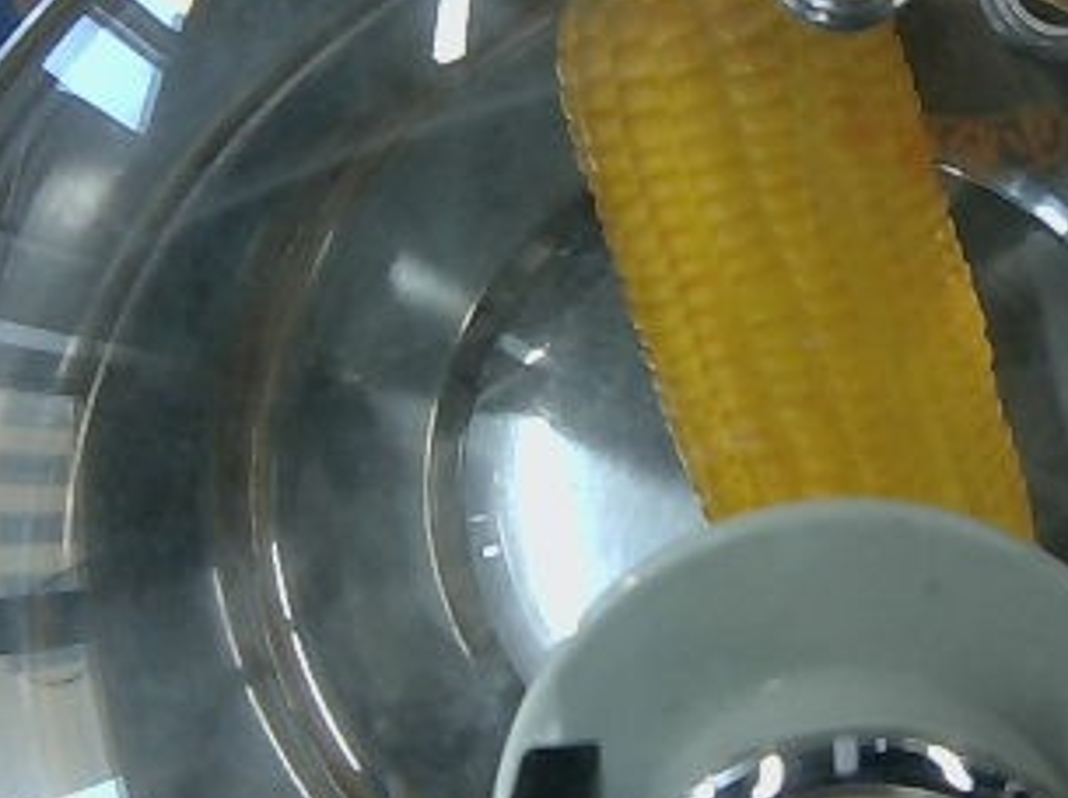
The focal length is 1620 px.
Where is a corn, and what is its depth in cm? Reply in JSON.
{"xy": [754, 145], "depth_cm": 22.5}
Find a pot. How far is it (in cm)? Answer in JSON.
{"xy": [239, 442], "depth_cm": 23.5}
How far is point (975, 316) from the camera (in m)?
0.240
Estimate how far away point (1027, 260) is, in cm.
26.1
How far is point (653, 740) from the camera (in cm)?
14.7
